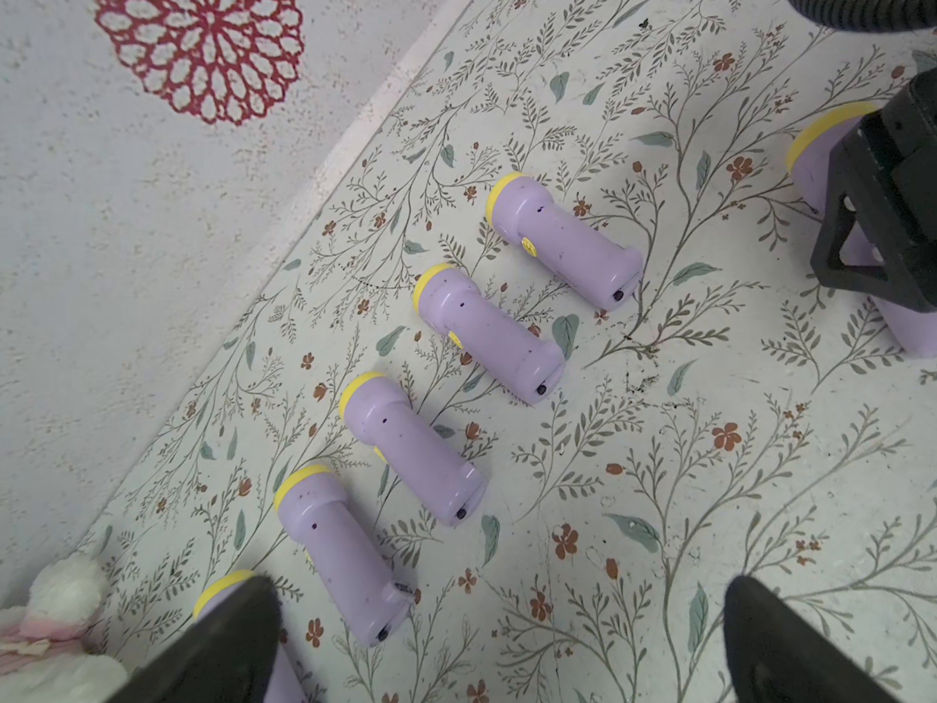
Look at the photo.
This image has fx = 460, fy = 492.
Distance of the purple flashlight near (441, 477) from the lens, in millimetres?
289 millimetres

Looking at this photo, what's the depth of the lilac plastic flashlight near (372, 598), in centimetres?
28.4 centimetres

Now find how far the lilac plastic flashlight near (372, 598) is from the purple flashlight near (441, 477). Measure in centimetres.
7.9 centimetres

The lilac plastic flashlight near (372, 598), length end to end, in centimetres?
12.6 centimetres

